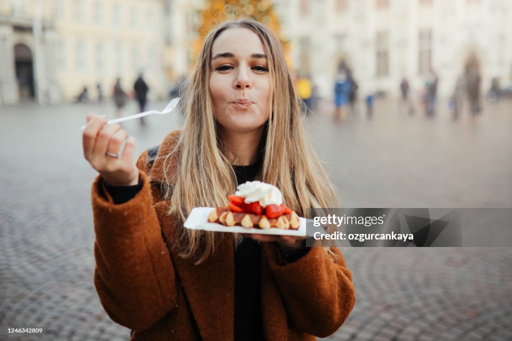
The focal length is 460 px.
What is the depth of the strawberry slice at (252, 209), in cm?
135.4
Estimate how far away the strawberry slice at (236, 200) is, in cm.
137.9
